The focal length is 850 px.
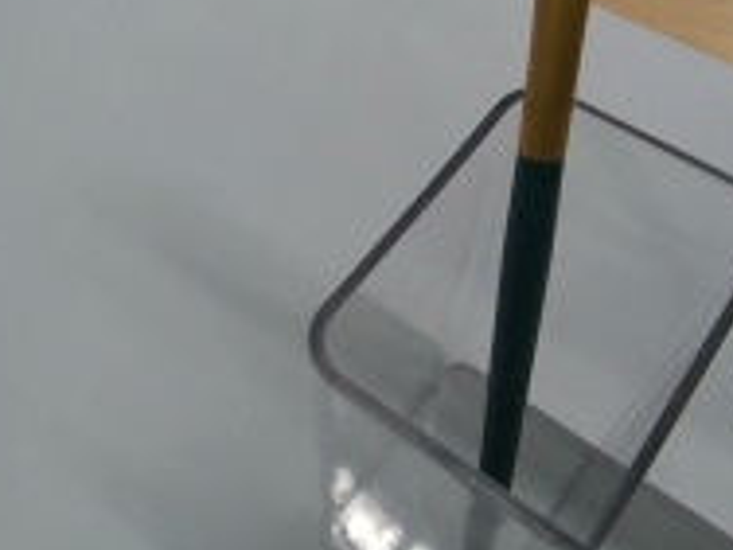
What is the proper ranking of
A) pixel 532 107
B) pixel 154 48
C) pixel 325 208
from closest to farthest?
pixel 532 107 → pixel 325 208 → pixel 154 48

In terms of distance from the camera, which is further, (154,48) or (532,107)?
(154,48)

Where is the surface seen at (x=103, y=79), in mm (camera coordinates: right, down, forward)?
(-87, -65, 269)

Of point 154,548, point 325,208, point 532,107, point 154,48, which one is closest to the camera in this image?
point 532,107

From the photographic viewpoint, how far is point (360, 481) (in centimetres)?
14.0

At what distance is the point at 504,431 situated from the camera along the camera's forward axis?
6.18 inches

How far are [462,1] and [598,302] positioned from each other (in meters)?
0.156

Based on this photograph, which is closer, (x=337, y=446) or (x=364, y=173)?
(x=337, y=446)

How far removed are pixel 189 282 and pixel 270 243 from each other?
0.084 feet

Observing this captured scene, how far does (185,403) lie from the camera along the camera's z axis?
214mm

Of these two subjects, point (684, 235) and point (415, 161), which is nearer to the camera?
point (684, 235)

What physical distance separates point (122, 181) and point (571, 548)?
18.7 cm

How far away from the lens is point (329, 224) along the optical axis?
24.4 centimetres

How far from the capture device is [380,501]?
14.1cm

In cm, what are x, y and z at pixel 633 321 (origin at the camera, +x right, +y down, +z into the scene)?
(5.1, 0.9, 17.2)

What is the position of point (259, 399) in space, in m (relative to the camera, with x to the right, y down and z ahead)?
(-0.028, 0.031, 0.216)

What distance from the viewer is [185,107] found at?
0.264 meters

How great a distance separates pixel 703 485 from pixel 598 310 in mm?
63

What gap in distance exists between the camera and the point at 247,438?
0.690 ft

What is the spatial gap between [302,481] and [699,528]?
0.090 meters

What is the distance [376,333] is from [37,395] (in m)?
0.121

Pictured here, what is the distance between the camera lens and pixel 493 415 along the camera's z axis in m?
0.156

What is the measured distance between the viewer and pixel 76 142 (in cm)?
25.6
